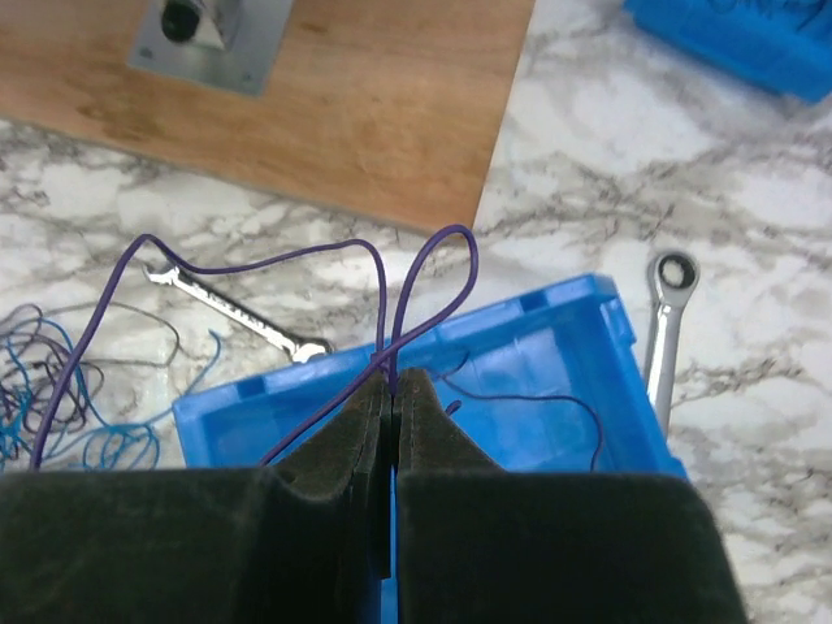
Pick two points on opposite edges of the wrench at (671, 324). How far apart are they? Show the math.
Actual size ≈ 12.5 cm
Edges: (667, 433), (674, 251)
Size in the image = √((674 − 667)² + (433 − 251)²) = 182 px
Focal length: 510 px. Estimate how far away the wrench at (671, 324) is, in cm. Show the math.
Distance = focal length × actual size ÷ size in the image = 510 × 12.5 ÷ 182 = 35.0 cm
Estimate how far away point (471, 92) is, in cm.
36.4
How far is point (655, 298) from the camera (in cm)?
35.5
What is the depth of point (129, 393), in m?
0.34
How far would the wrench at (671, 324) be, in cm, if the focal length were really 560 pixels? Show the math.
Distance = focal length × actual size ÷ size in the image = 560 × 12.5 ÷ 182 = 38.5 cm
